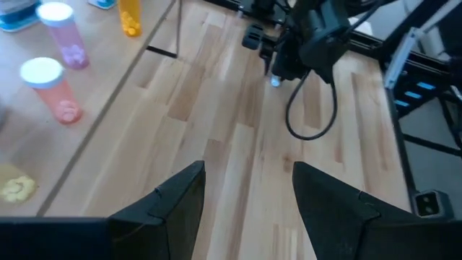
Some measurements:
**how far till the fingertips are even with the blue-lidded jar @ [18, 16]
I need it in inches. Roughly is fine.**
about 7 inches

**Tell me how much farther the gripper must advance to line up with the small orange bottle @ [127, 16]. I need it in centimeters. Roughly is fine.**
about 21 centimeters

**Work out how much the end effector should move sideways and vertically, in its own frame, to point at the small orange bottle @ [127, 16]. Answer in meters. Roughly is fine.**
left: 0.14 meters / up: 0.09 meters

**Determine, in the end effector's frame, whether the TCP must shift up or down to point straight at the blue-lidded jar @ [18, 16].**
up

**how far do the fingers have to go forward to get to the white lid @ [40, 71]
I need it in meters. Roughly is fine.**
about 0.08 meters

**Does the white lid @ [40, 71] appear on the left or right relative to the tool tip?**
left

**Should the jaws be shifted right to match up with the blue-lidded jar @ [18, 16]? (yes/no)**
no

